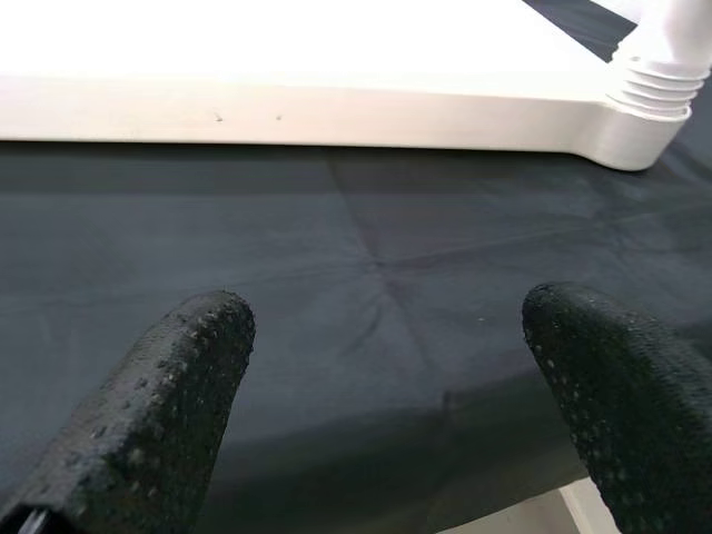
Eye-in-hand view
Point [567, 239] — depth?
Roughly 0.231 meters.
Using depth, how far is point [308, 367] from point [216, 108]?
Roughly 0.151 meters.
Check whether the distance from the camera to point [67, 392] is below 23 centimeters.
Yes.
